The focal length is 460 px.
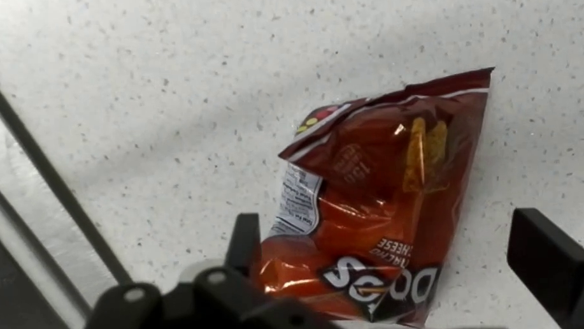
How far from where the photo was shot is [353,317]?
217 mm

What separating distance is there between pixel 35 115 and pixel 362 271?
179 millimetres

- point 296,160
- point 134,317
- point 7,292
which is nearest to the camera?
point 134,317

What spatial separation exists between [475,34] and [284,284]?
0.537 feet

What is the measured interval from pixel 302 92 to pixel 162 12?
0.262 feet

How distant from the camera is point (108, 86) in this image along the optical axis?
0.24 meters

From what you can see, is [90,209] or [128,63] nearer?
[128,63]

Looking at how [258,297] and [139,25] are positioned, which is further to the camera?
[139,25]

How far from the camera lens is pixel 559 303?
12.7cm

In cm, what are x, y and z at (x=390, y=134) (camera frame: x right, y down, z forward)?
(4.3, -1.3, 20.1)

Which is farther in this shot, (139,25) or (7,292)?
(7,292)

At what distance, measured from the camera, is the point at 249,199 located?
0.26 metres

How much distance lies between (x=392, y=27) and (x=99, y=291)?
218 millimetres

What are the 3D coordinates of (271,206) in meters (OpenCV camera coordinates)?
(-0.012, 0.024, 0.264)

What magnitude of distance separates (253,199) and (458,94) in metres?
0.12

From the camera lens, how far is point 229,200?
0.855ft

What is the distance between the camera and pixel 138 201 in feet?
0.84

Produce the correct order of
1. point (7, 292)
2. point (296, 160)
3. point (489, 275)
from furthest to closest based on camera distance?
point (7, 292)
point (489, 275)
point (296, 160)

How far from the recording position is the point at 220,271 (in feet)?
0.38

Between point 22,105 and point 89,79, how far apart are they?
1.42 inches

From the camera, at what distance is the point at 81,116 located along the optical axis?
9.41 inches

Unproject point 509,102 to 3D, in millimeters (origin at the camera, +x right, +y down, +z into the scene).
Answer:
(122, -35, 261)

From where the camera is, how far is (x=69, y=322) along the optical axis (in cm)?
27.6
